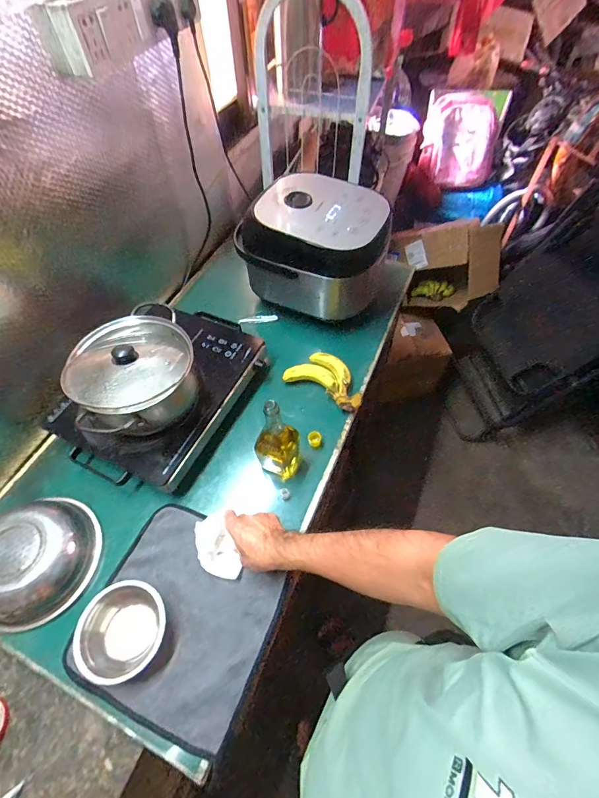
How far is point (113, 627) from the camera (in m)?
0.54
